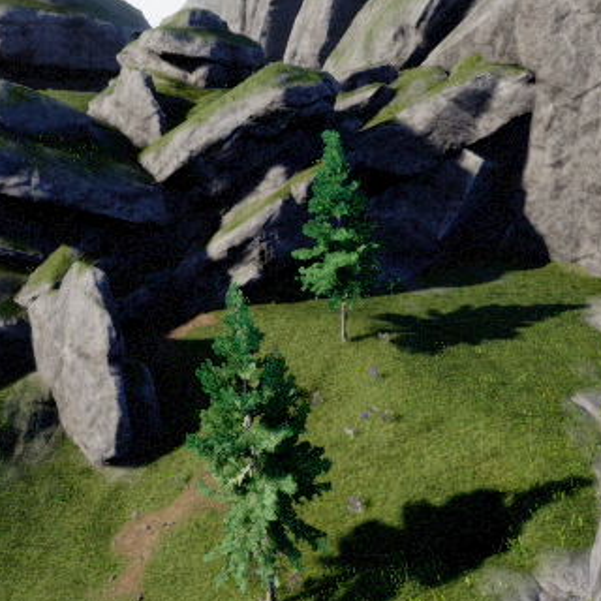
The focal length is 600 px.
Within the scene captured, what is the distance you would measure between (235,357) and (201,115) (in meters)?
20.2

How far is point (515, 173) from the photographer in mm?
39032

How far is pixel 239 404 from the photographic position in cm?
1679

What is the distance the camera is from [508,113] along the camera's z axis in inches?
1421

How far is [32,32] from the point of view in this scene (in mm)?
49680

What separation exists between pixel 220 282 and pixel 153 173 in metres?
7.53

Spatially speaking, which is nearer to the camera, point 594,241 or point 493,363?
point 493,363

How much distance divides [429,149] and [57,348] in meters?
24.4

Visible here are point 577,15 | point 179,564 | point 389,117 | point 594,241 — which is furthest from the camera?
point 389,117

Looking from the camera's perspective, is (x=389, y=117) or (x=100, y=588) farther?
(x=389, y=117)

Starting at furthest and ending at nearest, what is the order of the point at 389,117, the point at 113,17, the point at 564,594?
the point at 113,17
the point at 389,117
the point at 564,594

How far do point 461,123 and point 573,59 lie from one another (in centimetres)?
753

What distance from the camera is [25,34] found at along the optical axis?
1943 inches

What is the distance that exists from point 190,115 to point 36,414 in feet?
61.9

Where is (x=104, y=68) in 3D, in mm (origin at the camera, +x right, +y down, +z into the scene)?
(-18527, -22177, 54832)

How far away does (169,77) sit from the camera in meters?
40.1

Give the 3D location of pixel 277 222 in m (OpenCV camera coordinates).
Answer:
(-1.27, -4.59, 33.50)

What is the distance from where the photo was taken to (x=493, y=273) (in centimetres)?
3783

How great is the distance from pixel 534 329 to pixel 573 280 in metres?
7.10

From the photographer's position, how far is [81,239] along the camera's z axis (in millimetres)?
34588

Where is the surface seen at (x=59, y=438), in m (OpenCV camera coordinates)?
(-11.73, 6.40, 31.41)

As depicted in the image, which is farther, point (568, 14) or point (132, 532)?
point (568, 14)

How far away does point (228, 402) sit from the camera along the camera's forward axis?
17.0 m
